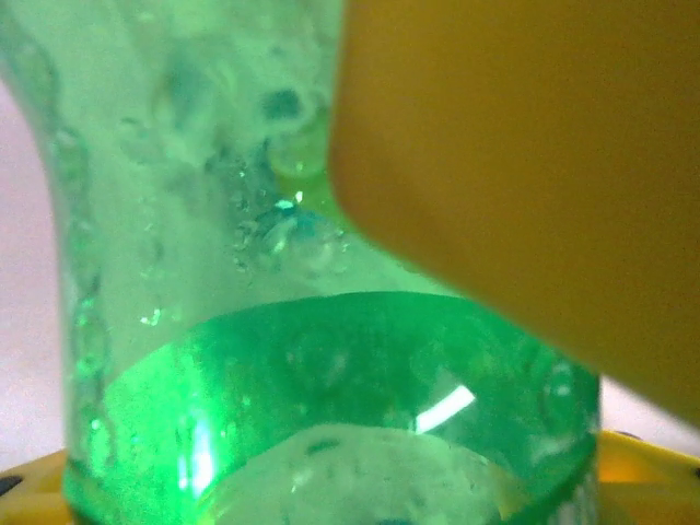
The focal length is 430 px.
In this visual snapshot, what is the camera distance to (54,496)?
0.189ft

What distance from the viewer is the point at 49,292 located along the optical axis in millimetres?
245

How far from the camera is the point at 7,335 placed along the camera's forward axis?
224 millimetres

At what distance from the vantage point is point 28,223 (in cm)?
25.2

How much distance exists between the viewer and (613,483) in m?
0.06

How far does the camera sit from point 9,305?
23.0cm

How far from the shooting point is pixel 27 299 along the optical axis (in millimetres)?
237

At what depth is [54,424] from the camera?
222 millimetres

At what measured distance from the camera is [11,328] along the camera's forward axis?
0.743ft
